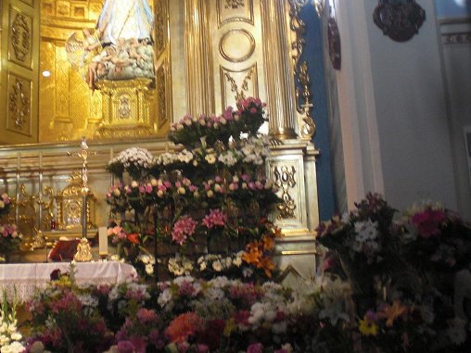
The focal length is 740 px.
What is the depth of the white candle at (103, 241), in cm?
667.2
